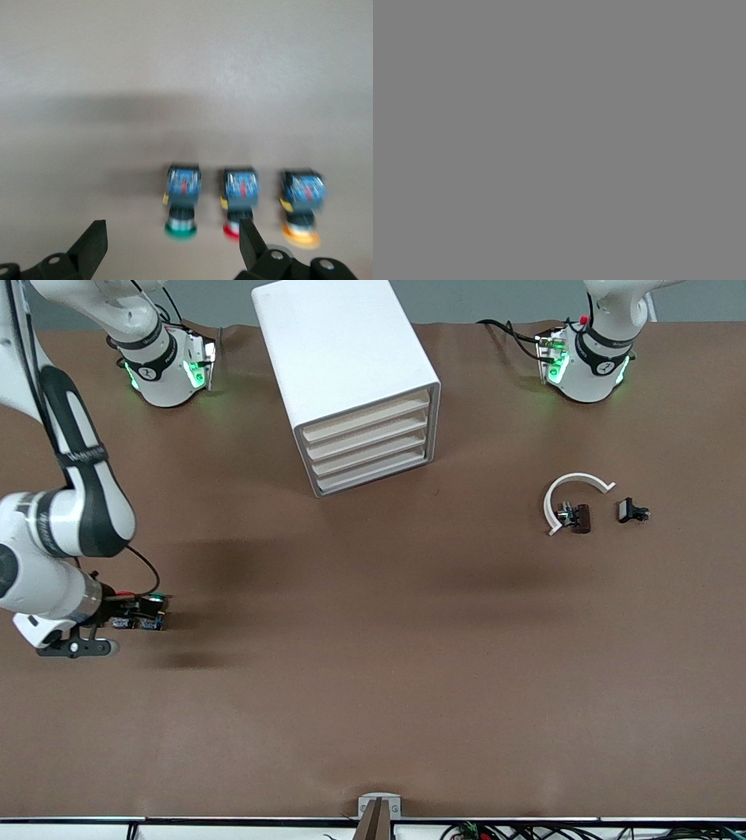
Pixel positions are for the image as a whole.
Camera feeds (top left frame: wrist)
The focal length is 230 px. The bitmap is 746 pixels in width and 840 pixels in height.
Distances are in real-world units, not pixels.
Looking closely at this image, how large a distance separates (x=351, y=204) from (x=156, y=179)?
23.3 centimetres

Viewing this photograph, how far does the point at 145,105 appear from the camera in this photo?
0.243m

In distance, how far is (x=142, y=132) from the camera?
0.250 m

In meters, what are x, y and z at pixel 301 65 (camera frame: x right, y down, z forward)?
(0.117, -0.078, 0.232)

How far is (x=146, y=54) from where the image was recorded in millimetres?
231

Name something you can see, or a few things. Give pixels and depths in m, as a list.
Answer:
- yellow-capped button [302, 204]: 0.236 m
- red-capped button [239, 201]: 0.236 m
- green button [181, 201]: 0.238 m

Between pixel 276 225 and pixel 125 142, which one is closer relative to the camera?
pixel 125 142

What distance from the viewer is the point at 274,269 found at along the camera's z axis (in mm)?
94

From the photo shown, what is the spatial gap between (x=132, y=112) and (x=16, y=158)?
0.146 metres

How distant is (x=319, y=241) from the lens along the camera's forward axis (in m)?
0.278

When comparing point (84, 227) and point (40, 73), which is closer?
point (40, 73)

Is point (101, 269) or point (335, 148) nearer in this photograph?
point (335, 148)

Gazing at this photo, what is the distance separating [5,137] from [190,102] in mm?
212

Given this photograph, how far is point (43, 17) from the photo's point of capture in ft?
0.736

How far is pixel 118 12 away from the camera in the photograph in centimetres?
22.3

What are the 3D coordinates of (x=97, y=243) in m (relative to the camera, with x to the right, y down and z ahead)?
(-0.054, 0.061, 0.132)

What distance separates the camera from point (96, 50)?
0.757 feet

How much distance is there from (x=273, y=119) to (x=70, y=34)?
22.9cm
